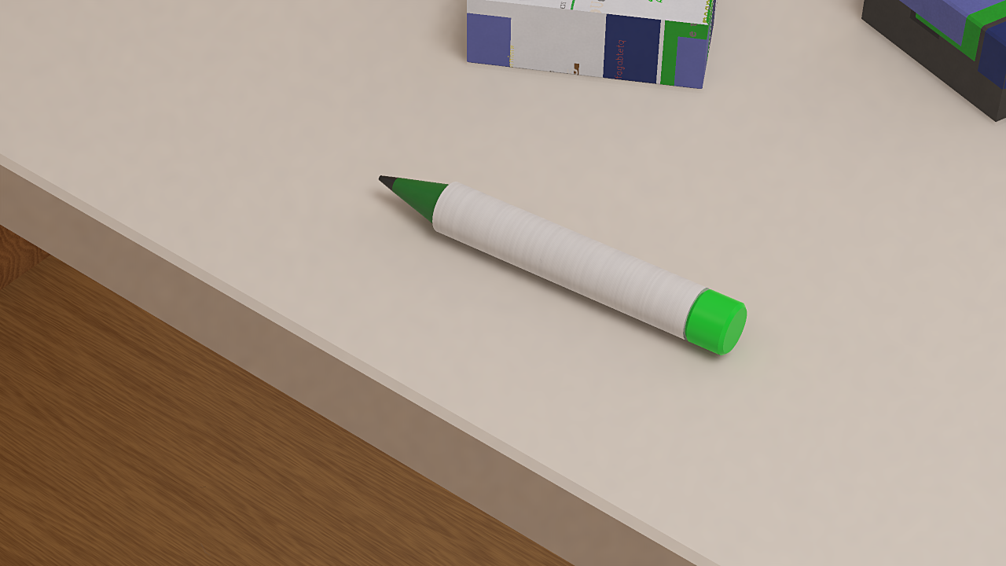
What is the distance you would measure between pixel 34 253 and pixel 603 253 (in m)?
1.085

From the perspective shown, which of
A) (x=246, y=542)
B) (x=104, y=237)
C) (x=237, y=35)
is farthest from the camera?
(x=246, y=542)

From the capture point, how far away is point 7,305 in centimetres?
157.7

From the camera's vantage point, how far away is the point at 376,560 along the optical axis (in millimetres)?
1402

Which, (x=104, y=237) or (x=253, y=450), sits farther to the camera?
(x=253, y=450)

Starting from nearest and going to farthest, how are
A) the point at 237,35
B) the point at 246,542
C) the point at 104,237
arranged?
the point at 104,237 < the point at 237,35 < the point at 246,542

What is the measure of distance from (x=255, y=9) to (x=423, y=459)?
18.6cm

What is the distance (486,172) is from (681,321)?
9.1 cm

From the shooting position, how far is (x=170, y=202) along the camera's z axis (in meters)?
0.621

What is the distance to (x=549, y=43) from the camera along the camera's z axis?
66.2 cm

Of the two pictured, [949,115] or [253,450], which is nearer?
[949,115]

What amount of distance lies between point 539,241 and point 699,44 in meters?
0.100

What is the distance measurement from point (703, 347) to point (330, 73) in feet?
0.535

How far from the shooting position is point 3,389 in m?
1.513

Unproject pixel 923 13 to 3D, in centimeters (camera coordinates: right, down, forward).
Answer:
(12.9, -8.2, 66.3)

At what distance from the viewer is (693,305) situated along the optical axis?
1.875 ft

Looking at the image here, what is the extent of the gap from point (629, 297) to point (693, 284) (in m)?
0.017

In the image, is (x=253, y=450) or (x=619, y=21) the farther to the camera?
(x=253, y=450)

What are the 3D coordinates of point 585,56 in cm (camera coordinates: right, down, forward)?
(2.5, -6.9, 66.3)

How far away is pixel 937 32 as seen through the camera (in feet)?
2.169

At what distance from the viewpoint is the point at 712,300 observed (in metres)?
0.571

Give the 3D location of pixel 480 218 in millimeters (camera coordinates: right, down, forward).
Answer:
(-6, -18, 597)

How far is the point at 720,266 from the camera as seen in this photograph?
1.980ft
